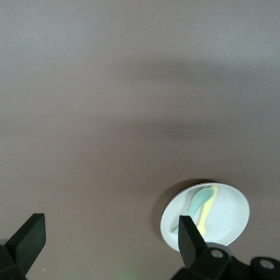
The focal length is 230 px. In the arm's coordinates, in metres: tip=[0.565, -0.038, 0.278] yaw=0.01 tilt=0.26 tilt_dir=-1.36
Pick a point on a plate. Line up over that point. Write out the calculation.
Plate: at (233, 218)
Where the gripper would land: (112, 125)
Offset right in the image ≈ 0.265 m
Offset up in the image ≈ -0.228 m
Image right, in the arm's axes = (cos(yaw), sin(yaw)) = (cos(0.01), sin(0.01)) = (1.000, 0.010)
Image up, in the arm's axes = (-sin(yaw), cos(yaw)) = (-0.010, 1.000)
Move = offset right × image right + offset up × image up = 0.265 × (1.000, 0.010) + (-0.228) × (-0.010, 1.000) = (0.267, -0.225) m
Target = tip + move = (0.565, -0.038) + (0.267, -0.225) = (0.832, -0.263) m
Distance to move = √(0.267² + (-0.225)²) = 0.349 m
Lined up before moving (within 0.02 m)? 0.349 ≥ 0.02, so no
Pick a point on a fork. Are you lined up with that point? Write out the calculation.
Fork: at (207, 211)
Where the gripper would land: (112, 125)
Offset right in the image ≈ 0.200 m
Offset up in the image ≈ -0.201 m
Image right, in the arm's axes = (cos(yaw), sin(yaw)) = (cos(0.01), sin(0.01)) = (1.000, 0.010)
Image up, in the arm's axes = (-sin(yaw), cos(yaw)) = (-0.010, 1.000)
Move = offset right × image right + offset up × image up = 0.200 × (1.000, 0.010) + (-0.201) × (-0.010, 1.000) = (0.202, -0.199) m
Target = tip + move = (0.565, -0.038) + (0.202, -0.199) = (0.767, -0.237) m
Distance to move = √(0.202² + (-0.199)²) = 0.284 m
Lined up (within 0.02 m)? 0.284 ≥ 0.02, so no
